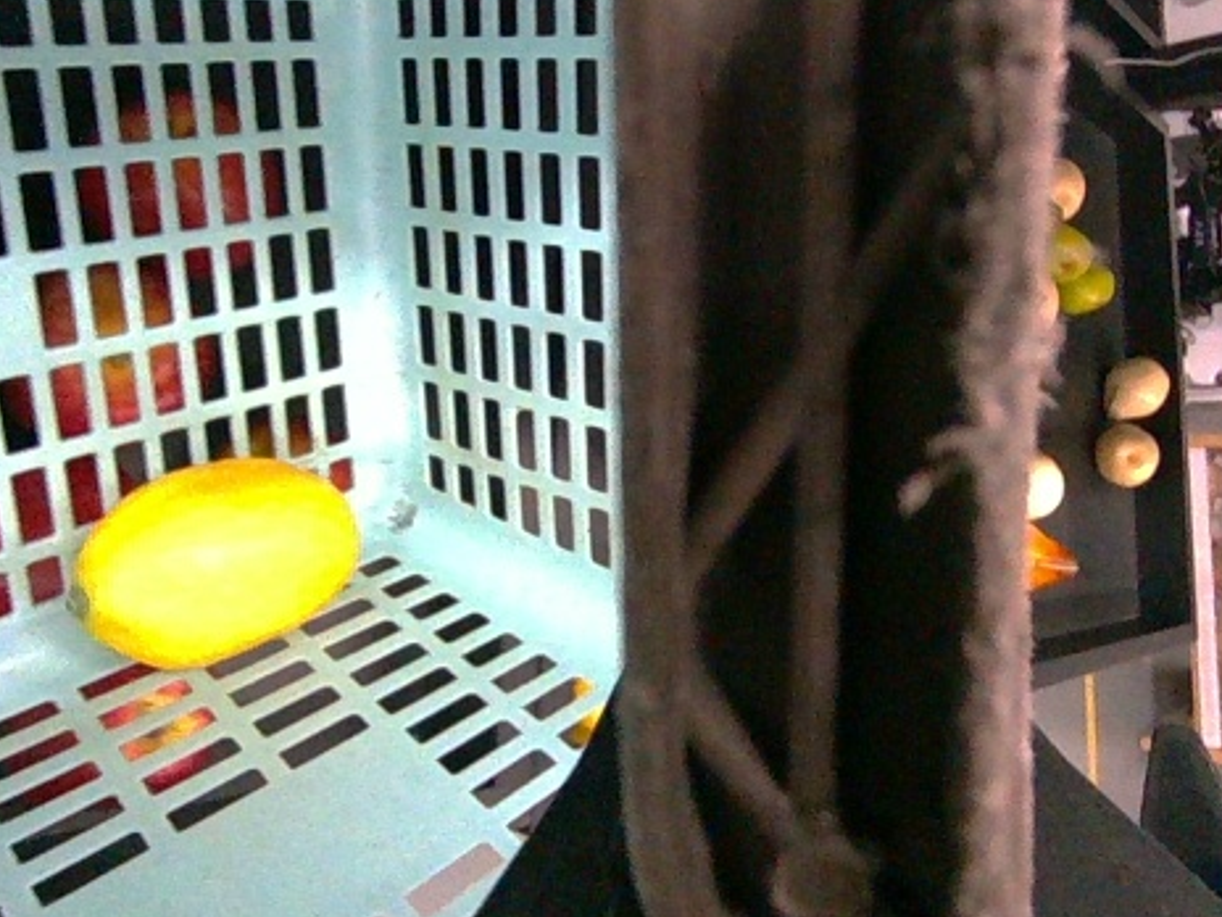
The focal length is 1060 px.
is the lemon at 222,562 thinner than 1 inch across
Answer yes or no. No
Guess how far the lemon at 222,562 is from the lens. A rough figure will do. ~30 centimeters
